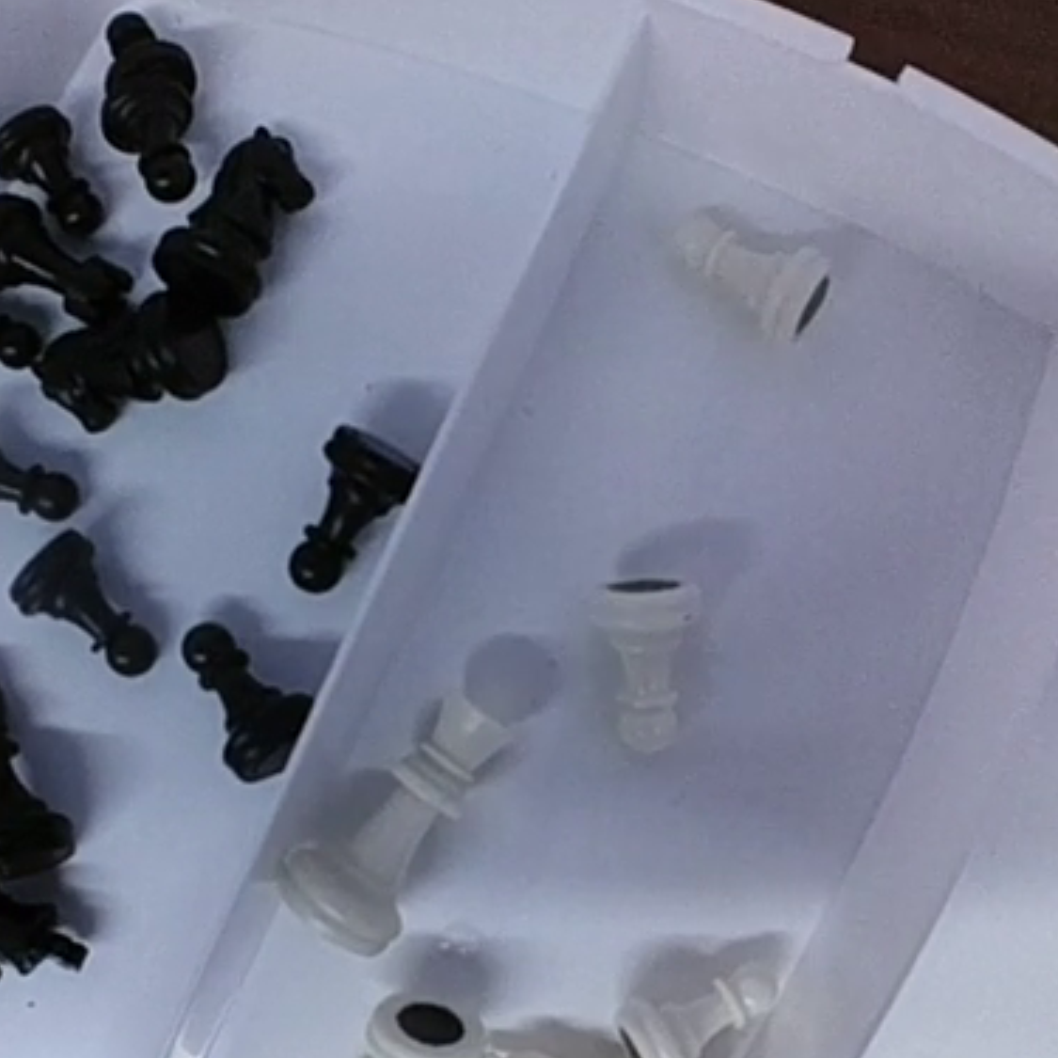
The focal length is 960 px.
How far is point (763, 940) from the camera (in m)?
0.133
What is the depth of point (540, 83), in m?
0.136
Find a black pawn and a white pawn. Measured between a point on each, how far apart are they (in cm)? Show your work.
Black pawn: pixel (371, 478), depth ≈ 13.1 cm
White pawn: pixel (785, 286), depth ≈ 12.5 cm
Gap across the image ≈ 6.6 cm
Depth gap = 13.1 − 12.5 = 0.6 cm
Straight-line distance = √(gap across the image² + depth gap²) = √(6.6² + 0.6²) = 6.6 cm
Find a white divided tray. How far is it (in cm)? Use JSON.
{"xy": [966, 782], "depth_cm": 10.9}
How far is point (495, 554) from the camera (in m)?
0.141
